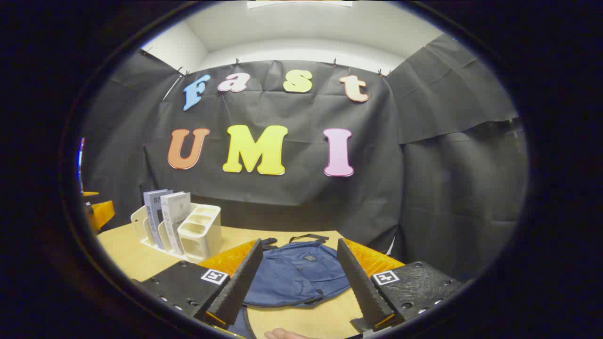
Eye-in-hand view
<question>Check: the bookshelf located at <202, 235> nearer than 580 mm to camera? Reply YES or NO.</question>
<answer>YES</answer>
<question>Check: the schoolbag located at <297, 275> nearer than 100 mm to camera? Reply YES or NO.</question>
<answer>NO</answer>
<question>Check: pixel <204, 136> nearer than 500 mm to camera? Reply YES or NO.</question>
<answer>NO</answer>
